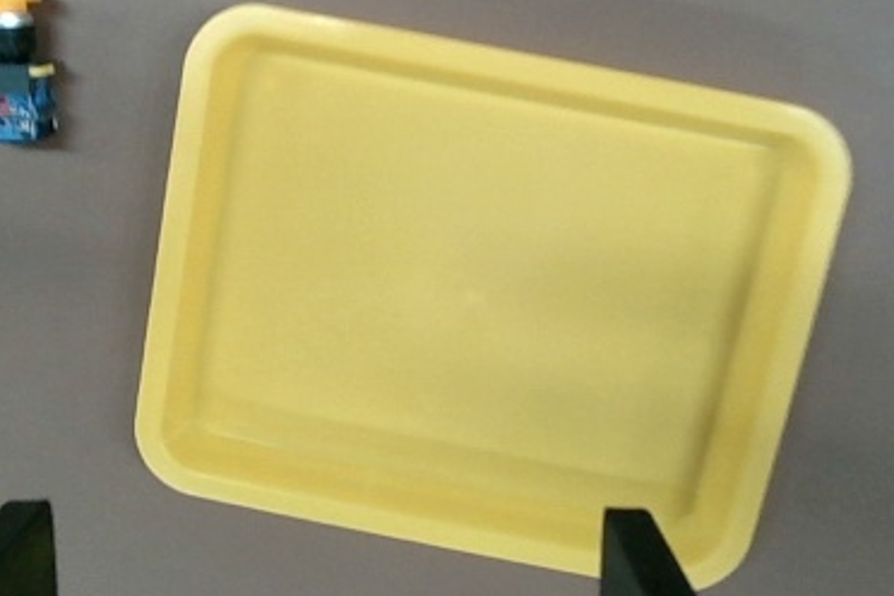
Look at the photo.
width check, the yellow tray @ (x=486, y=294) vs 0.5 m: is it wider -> No
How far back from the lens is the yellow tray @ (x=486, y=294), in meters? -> 0.500 m
